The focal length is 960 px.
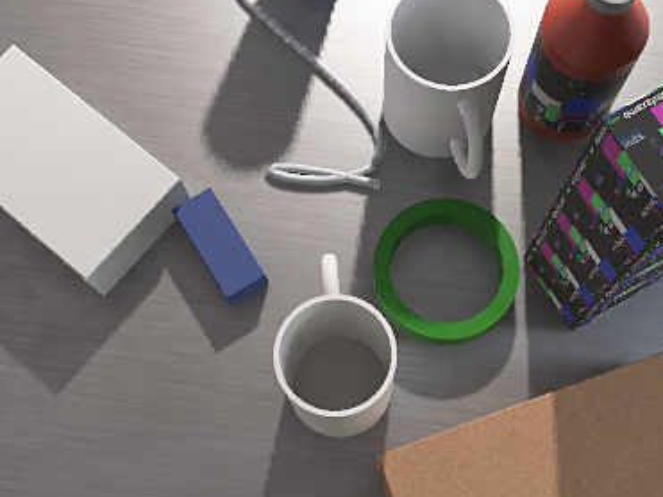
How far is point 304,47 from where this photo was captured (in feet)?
2.321

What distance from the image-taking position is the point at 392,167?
68.4 centimetres

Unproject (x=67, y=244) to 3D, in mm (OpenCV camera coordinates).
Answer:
(-170, -3, 628)

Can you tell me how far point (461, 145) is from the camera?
0.655m

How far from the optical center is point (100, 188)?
25.12 inches

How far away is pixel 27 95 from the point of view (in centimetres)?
66.0

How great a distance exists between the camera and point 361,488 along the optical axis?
62.1 centimetres

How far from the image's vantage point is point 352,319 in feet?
1.926

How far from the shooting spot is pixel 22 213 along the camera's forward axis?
635 millimetres

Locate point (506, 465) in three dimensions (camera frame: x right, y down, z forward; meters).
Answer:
(0.100, 0.123, 0.543)

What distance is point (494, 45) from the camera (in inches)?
25.25
